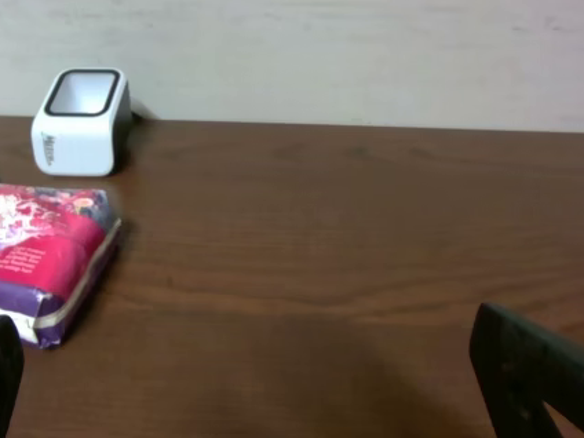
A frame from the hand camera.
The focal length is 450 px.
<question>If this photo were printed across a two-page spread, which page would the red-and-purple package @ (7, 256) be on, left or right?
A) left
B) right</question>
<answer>A)</answer>
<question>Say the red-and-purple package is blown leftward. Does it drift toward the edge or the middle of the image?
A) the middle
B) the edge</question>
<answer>B)</answer>
